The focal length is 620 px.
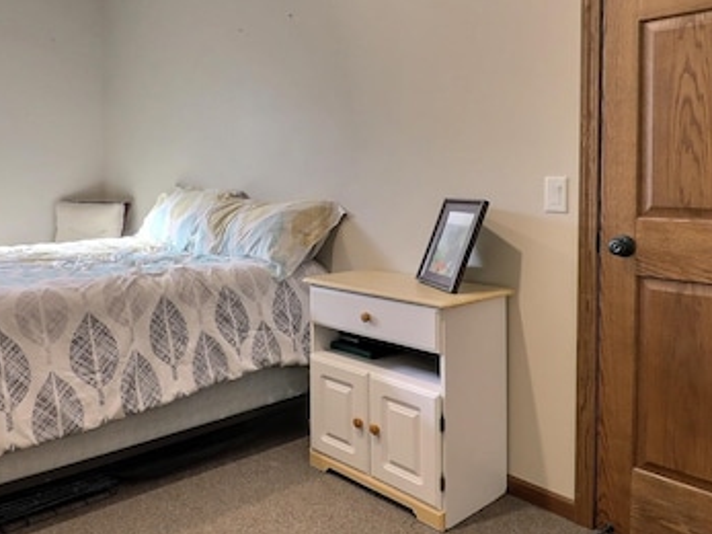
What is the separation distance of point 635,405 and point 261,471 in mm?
1345

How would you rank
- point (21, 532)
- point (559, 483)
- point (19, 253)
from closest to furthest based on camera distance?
point (21, 532), point (559, 483), point (19, 253)

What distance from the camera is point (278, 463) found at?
2.61 metres

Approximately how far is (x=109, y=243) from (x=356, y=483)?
193cm

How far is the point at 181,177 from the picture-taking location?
3.86m

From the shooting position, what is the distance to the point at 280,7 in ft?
10.0

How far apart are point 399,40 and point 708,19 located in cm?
111

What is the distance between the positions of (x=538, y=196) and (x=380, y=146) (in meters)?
0.74

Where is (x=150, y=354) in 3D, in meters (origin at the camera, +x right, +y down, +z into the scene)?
(-0.77, 0.33, 2.27)

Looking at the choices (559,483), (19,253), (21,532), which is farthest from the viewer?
(19,253)

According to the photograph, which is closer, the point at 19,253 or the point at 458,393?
the point at 458,393

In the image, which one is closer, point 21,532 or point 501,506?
point 21,532

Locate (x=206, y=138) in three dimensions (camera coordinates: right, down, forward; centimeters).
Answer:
(-92, -78, 364)

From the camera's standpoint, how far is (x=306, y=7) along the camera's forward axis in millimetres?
2937

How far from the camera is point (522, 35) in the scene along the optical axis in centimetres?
224

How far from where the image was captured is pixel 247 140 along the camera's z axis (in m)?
3.36

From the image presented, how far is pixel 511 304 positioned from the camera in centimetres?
240

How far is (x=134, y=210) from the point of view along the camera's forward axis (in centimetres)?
429

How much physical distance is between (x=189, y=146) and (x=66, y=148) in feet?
4.03

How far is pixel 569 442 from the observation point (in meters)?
2.31

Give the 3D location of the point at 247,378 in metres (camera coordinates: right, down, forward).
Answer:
(-0.48, 0.47, 2.66)

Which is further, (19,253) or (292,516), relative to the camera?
(19,253)

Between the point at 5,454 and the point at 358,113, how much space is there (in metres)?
1.94
